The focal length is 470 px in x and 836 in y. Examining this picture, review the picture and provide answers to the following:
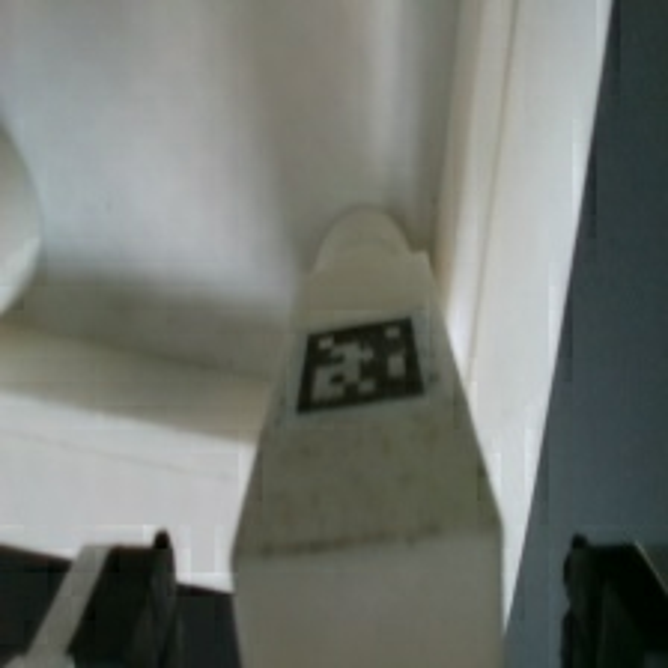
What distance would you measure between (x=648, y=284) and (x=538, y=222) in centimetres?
5.9

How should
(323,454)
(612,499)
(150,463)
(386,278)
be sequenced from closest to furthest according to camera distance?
(323,454)
(386,278)
(150,463)
(612,499)

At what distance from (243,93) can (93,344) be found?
2.54 inches

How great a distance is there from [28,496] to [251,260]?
71mm

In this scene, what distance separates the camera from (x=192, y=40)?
0.428ft

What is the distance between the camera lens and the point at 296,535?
2.22 inches

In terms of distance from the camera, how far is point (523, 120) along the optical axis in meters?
0.109

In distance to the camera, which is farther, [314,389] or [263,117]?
[263,117]

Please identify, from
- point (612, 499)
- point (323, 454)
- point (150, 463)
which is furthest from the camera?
point (612, 499)

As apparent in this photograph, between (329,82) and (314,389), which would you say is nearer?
(314,389)

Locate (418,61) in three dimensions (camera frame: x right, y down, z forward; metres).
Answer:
(0.022, -0.042, 0.131)

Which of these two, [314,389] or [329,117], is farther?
[329,117]

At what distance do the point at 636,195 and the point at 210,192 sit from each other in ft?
0.416

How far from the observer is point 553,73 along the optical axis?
10.7cm

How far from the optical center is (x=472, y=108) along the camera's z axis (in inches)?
4.29

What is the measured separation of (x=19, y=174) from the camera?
5.27 inches

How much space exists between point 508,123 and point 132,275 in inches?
4.27

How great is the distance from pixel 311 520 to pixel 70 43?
11.7 centimetres

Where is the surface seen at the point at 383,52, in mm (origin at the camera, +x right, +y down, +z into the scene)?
(12, -43, 130)

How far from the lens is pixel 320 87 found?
0.132 meters

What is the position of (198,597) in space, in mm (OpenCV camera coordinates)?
(-50, 54, 168)

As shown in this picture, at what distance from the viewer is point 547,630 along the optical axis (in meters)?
0.170

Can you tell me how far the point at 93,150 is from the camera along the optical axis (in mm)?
136
